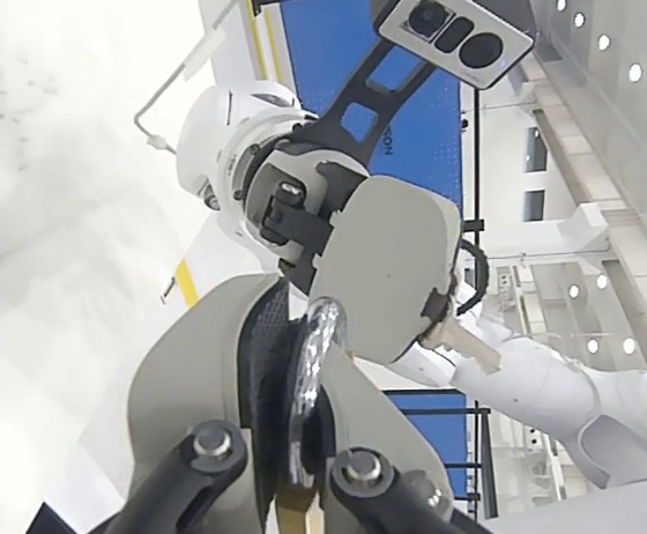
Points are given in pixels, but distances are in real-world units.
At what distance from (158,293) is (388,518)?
1.623 ft

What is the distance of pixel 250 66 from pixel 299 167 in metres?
3.073

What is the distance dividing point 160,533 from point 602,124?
740.6cm

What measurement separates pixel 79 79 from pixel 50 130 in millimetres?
60

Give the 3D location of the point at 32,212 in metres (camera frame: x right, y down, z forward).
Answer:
(-0.193, -0.037, 0.362)

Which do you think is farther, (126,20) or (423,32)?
(126,20)

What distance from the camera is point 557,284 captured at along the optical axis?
6.389 meters

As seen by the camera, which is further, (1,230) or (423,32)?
(1,230)

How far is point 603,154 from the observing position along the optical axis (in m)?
6.519

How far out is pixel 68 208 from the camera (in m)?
0.403

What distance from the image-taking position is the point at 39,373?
363mm

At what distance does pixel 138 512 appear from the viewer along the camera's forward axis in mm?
77

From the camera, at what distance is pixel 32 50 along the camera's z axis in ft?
1.225

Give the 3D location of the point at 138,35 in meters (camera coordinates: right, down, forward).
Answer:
(-0.171, -0.212, 0.521)

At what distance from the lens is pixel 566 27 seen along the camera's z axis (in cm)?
710.0

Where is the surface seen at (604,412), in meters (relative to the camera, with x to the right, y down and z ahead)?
(0.306, 0.157, 0.592)

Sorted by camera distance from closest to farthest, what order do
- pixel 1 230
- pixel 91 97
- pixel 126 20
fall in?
pixel 1 230 → pixel 91 97 → pixel 126 20

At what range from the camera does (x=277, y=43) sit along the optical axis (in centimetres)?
314.4

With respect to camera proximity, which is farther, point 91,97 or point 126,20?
point 126,20

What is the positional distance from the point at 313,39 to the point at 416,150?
32.34 inches

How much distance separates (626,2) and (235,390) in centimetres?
735.2

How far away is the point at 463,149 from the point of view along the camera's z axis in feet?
10.671

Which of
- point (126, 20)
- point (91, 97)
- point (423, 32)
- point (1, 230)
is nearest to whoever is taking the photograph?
point (423, 32)
